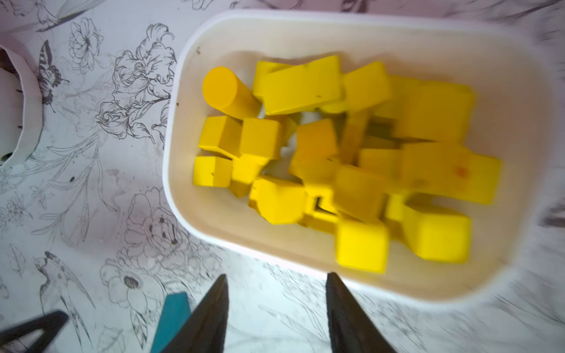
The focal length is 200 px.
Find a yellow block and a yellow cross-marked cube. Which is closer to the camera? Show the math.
Yellow block: at (226, 93), depth ~ 15.1 cm
Yellow cross-marked cube: at (212, 168), depth ~ 17.7 cm
Compare the depths: 15.1 < 17.7
Closer: yellow block
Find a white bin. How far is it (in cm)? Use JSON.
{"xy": [471, 54], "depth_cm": 12.3}
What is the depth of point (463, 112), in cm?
11.9
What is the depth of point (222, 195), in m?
0.20
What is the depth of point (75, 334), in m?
0.28
